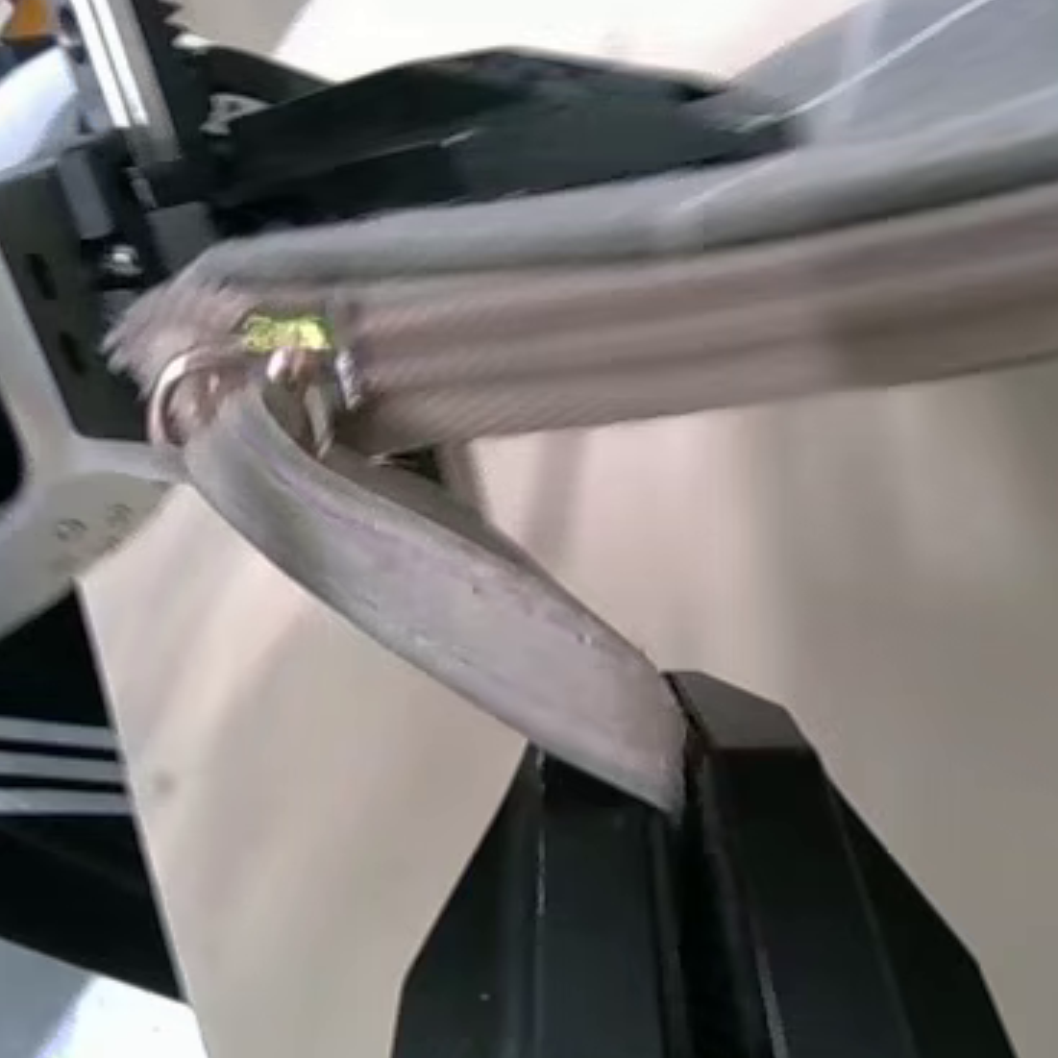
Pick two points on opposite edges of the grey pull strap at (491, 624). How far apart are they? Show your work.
True size ≈ 4.2 cm
Opposite edges: (211, 424), (681, 759)
Apparent size = √((681 − 211)² + (759 − 424)²) = 577 px
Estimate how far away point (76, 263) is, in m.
0.14
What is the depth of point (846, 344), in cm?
7.4
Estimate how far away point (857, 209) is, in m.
0.07
